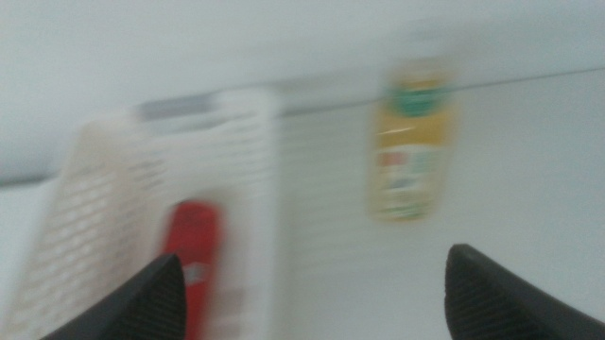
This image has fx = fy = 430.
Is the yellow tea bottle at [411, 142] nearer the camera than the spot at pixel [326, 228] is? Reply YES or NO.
YES
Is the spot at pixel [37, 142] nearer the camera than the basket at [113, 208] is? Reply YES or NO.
NO
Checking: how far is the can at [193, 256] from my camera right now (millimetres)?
~409 mm
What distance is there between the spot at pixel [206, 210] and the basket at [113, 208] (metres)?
~0.090 m
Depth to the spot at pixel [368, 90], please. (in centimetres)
~53.3 cm
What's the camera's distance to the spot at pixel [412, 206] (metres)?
~0.407 m
